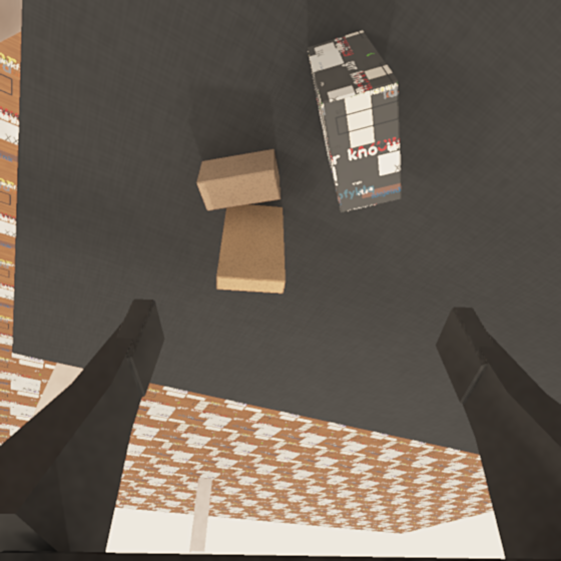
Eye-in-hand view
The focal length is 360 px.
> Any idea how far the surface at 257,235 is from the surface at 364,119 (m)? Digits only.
0.125
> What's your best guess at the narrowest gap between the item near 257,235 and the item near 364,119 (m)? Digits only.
0.063
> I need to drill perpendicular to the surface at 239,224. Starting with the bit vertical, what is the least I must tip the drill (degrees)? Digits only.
90
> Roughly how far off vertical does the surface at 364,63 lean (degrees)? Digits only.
0
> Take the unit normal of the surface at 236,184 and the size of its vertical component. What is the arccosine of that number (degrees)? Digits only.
0
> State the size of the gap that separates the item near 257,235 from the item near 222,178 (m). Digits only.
0.015
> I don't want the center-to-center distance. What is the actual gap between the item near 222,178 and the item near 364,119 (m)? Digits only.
0.036
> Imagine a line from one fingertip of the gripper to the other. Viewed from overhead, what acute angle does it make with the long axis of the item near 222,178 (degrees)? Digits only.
11
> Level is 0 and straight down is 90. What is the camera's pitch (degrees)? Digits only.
44
